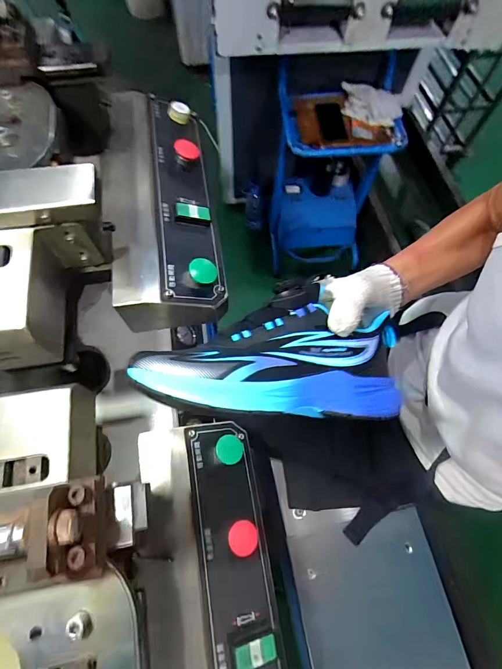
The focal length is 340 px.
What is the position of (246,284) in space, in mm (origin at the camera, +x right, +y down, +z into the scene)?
(-19, -217, 1505)

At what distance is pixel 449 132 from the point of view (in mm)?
1687

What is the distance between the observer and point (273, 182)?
1520 millimetres

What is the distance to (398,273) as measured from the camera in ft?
1.314

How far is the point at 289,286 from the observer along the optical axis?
60.71 inches

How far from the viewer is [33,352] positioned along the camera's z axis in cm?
37.8

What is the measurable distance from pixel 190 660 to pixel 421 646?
1.403ft

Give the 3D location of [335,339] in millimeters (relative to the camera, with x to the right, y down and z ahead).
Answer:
(80, 5, 328)

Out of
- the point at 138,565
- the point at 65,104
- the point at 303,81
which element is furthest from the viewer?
the point at 303,81

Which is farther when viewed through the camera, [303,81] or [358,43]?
[303,81]

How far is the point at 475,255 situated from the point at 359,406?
10.68 inches

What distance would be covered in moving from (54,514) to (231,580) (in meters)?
0.255

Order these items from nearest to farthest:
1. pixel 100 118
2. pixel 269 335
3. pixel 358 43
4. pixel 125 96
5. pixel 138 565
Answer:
pixel 269 335 < pixel 138 565 < pixel 100 118 < pixel 125 96 < pixel 358 43

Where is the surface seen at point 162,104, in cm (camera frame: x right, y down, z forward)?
(-15.4, -40.2, 60.4)

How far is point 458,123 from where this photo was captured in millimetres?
1649

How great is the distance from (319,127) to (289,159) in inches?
10.21

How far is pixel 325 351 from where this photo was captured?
31.8 cm

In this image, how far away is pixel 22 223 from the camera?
14.65 inches

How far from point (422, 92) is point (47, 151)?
1509 mm

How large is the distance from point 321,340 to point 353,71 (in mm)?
1236

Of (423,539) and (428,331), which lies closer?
(428,331)

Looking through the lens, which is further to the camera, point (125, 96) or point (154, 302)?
point (125, 96)

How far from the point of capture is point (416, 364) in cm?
53.6
